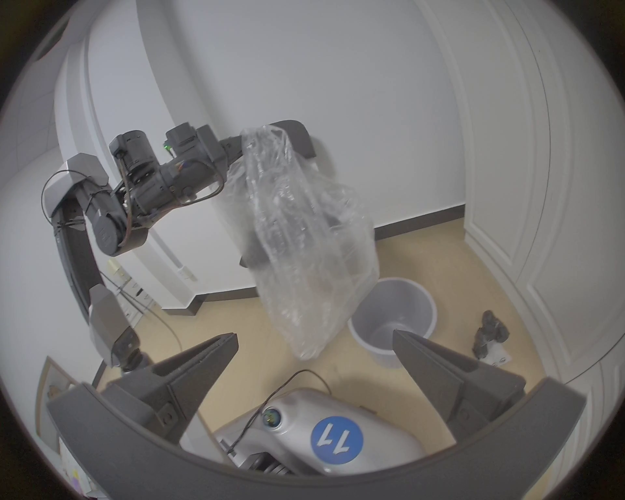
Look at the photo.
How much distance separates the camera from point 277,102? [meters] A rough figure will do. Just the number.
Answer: 0.62
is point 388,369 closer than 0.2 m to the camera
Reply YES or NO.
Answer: NO
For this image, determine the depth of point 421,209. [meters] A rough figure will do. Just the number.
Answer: 0.86
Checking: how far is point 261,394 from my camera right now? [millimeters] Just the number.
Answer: 529
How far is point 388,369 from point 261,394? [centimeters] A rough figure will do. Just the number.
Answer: 49
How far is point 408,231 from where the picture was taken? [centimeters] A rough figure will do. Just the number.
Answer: 96
